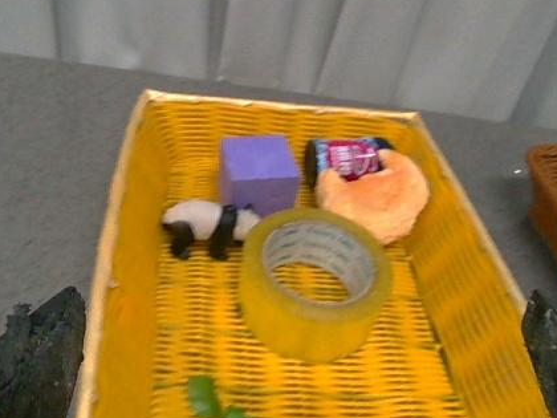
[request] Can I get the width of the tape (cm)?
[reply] approximately 10 cm
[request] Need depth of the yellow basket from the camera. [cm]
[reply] approximately 38 cm
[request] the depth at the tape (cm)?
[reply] approximately 35 cm
